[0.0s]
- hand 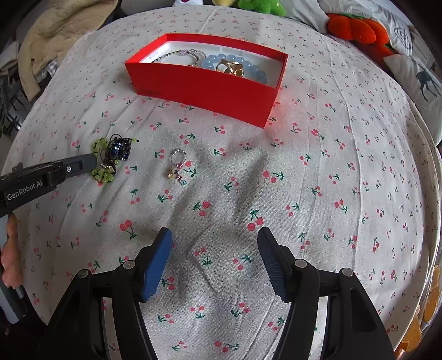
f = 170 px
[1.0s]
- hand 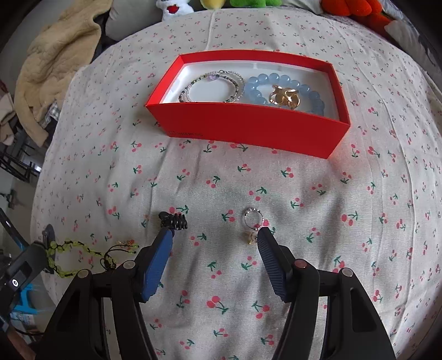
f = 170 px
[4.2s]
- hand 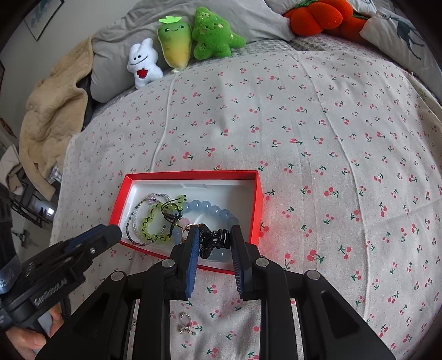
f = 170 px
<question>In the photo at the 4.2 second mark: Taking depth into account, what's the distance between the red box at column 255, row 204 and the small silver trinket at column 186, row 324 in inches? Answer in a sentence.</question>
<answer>The distance separating the red box at column 255, row 204 and the small silver trinket at column 186, row 324 is roughly 6.3 in.</answer>
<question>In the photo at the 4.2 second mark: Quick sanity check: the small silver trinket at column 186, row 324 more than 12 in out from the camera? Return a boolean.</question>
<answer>false</answer>
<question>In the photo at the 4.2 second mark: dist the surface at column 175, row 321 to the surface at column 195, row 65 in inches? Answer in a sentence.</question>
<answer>The distance of the surface at column 175, row 321 from the surface at column 195, row 65 is about 24.7 in.</answer>
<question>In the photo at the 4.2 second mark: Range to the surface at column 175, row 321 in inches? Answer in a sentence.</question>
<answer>Measured from the camera, the surface at column 175, row 321 is 6.1 in away.</answer>
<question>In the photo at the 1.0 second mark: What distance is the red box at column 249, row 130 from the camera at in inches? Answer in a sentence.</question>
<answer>From where the picture was taken, the red box at column 249, row 130 is about 5.6 in away.</answer>
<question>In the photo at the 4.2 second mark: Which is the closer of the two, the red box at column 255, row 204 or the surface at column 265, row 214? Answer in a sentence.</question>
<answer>For the red box at column 255, row 204 versus the surface at column 265, row 214, closer to the camera is the red box at column 255, row 204.</answer>
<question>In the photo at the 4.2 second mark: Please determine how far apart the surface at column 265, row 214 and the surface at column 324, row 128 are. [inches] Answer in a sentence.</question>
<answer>The real-world distance between the surface at column 265, row 214 and the surface at column 324, row 128 is approximately 6.3 in.</answer>
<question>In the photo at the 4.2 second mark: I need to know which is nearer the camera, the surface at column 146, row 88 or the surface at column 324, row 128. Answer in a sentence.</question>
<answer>Looking at the surface at column 146, row 88 and the surface at column 324, row 128, the camera sits closer to the surface at column 324, row 128.</answer>
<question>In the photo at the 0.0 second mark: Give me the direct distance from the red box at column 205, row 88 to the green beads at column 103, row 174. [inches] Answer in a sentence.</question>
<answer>The 3D distance between the red box at column 205, row 88 and the green beads at column 103, row 174 comes to 5.3 in.</answer>
